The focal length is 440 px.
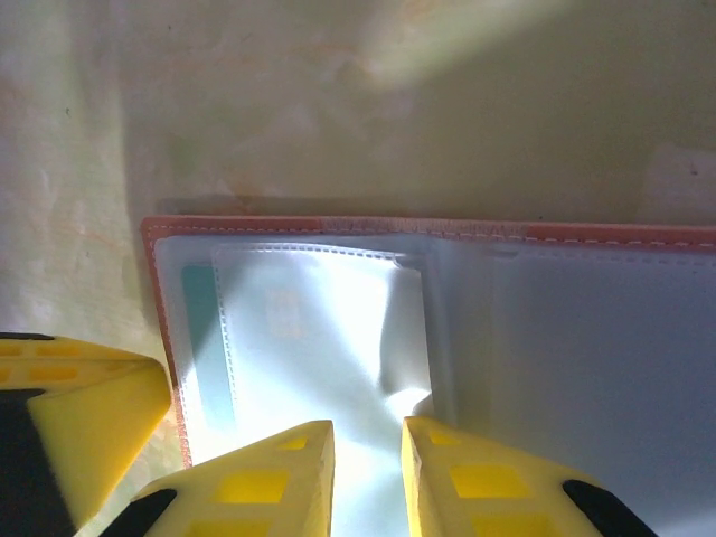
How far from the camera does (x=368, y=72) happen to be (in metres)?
0.09

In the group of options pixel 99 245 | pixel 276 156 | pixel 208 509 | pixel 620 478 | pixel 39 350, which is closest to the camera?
pixel 208 509

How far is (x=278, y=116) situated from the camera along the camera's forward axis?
3.89 inches

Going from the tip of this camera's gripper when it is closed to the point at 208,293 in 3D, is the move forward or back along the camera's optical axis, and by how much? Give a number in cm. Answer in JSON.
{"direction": "forward", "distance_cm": 2.2}

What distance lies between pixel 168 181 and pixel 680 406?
126mm

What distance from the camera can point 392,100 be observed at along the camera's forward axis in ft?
0.28

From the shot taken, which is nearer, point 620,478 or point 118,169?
point 620,478

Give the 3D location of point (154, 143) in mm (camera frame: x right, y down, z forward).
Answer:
(-57, -35, 119)

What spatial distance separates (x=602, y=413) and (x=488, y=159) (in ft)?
0.17

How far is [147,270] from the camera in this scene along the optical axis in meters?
0.13

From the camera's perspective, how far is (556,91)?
7.3cm

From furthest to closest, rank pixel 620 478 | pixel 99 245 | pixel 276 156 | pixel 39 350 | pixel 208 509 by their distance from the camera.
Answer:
pixel 99 245, pixel 39 350, pixel 276 156, pixel 620 478, pixel 208 509

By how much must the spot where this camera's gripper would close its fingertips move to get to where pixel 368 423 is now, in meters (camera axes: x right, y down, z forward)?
(0.000, 0.000, 0.010)

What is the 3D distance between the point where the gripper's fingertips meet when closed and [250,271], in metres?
0.05

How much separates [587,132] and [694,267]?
0.03 metres

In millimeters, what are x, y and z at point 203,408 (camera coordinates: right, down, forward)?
(-47, 41, 128)

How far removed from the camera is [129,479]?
171 millimetres

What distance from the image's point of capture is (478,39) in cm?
7.6

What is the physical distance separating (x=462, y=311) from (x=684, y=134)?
1.81 inches

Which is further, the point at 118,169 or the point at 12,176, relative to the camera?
the point at 12,176

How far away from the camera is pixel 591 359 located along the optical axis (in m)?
0.08

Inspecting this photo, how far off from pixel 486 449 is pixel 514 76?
0.07 m

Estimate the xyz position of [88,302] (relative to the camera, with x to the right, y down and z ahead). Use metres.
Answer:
(-0.096, 0.012, 0.153)

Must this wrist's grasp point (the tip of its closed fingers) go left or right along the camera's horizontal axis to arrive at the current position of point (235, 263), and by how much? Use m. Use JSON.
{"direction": "left", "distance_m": 0.033}

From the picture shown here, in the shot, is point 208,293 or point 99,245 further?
point 99,245

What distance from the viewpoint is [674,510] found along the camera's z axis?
77 millimetres

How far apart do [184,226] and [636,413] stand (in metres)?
0.11
